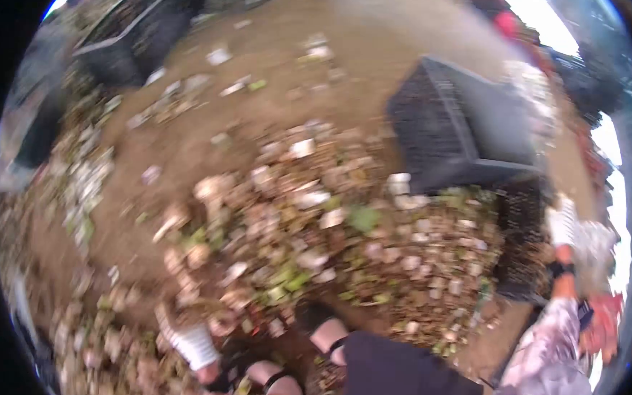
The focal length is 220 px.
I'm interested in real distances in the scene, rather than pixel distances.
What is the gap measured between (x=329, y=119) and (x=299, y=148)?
0.13 metres

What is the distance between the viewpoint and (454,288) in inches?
18.16

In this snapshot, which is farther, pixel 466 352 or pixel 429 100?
pixel 466 352

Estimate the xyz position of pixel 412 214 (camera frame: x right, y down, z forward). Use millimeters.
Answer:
(251, 44, 538)

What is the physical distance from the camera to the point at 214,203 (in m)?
0.42

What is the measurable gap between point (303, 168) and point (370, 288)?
321mm

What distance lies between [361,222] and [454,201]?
26.7 cm

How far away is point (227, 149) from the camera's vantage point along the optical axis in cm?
47.1

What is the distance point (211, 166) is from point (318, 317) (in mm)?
410

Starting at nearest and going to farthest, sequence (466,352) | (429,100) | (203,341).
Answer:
(203,341)
(429,100)
(466,352)

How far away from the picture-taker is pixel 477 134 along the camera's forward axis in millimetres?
331

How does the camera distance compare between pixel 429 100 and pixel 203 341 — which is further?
pixel 429 100

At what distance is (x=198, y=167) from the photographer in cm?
45.1

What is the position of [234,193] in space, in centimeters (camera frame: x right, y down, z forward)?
(-17.0, -0.8, 44.3)

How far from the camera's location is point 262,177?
1.483 ft

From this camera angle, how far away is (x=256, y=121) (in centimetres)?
49.6

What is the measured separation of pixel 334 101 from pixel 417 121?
8.74 inches

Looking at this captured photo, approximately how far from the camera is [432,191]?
0.53 m

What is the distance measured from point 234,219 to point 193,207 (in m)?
0.10

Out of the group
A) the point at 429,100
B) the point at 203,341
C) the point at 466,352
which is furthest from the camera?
the point at 466,352

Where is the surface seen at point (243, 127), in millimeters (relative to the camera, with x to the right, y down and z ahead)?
(-174, -165, 487)

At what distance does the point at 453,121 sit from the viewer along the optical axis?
351 mm
